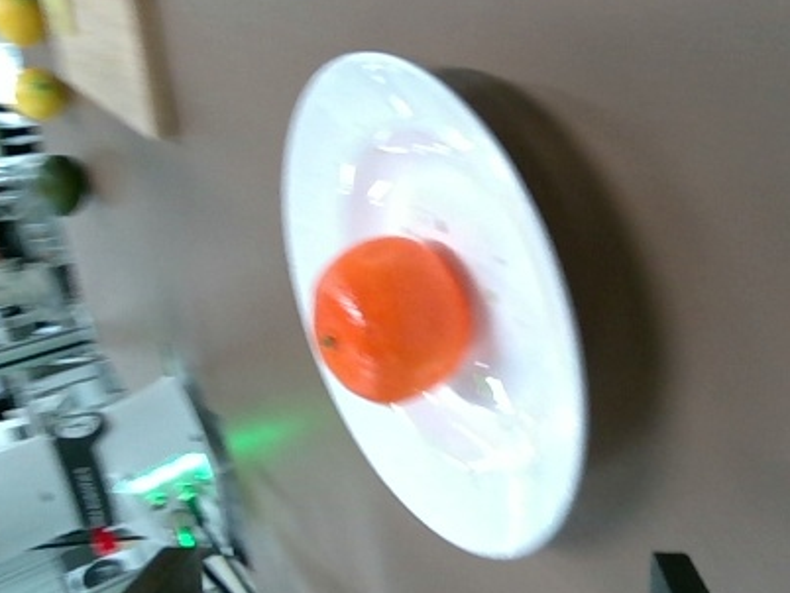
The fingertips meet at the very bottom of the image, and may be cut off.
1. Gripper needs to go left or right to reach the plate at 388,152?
left
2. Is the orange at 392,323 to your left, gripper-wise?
yes
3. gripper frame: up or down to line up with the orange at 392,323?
up
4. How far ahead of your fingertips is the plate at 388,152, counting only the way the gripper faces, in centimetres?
18.3 cm
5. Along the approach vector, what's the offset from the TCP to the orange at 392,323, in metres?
0.147 m
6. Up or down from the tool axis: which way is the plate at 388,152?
up
